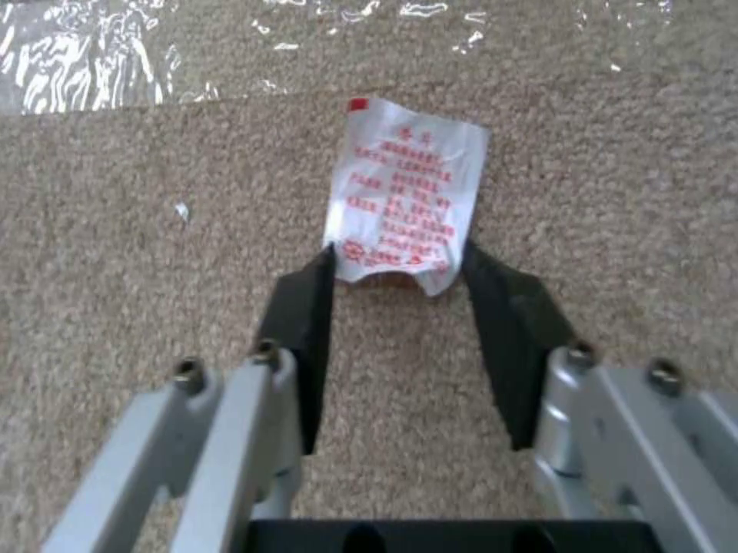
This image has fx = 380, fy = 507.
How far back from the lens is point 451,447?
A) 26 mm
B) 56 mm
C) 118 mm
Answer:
C
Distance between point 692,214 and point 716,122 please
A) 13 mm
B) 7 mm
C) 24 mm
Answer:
C
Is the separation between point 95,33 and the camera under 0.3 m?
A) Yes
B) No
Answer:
A
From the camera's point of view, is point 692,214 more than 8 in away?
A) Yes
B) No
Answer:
B
